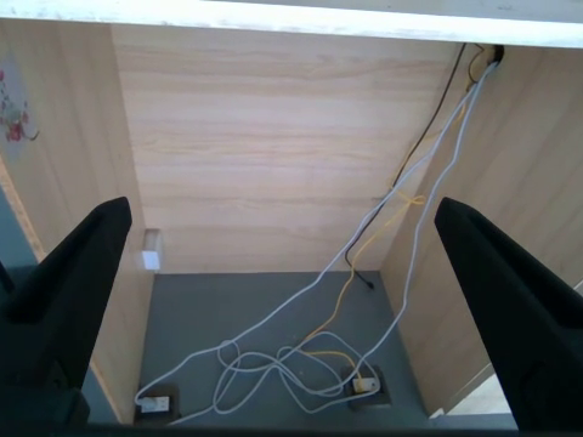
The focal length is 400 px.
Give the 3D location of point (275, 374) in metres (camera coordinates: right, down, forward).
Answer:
(-0.045, 0.423, 1.095)

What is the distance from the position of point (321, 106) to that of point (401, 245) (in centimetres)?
51.0

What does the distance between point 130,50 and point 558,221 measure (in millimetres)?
809

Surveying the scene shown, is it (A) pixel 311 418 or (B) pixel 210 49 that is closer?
(B) pixel 210 49

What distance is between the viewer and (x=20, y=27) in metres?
0.39

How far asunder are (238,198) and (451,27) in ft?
2.66

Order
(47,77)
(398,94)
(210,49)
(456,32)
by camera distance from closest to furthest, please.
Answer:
(456,32), (47,77), (210,49), (398,94)

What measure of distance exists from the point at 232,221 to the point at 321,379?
486 millimetres

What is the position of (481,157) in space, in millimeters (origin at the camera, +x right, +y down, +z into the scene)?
(396, -126, 900)

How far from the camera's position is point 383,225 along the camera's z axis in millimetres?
1207

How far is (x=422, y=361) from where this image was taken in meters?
1.11

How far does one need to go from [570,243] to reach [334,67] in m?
0.52

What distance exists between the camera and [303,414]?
1.04 meters

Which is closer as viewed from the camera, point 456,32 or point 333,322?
point 456,32

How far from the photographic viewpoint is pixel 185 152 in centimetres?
93.2

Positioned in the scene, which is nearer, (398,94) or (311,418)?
(398,94)

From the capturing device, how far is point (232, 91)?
0.85 meters

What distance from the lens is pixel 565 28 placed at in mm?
303

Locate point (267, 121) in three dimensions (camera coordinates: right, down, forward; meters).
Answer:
(-0.053, -0.210, 0.913)

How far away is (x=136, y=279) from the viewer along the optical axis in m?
0.98

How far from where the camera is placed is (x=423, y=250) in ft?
3.63

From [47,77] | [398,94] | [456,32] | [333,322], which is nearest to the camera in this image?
[456,32]

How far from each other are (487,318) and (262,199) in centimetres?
97.8
